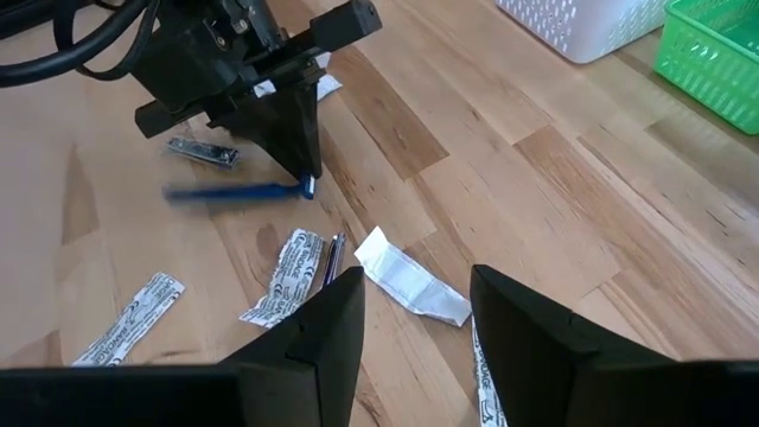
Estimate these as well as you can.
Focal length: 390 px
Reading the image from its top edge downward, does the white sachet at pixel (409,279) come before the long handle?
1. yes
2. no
2
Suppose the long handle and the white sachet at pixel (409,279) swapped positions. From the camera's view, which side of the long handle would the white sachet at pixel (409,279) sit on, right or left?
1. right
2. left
2
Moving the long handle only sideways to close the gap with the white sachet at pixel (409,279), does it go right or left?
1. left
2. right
2
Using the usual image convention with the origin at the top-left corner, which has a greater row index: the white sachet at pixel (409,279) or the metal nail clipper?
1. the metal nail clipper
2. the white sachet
2
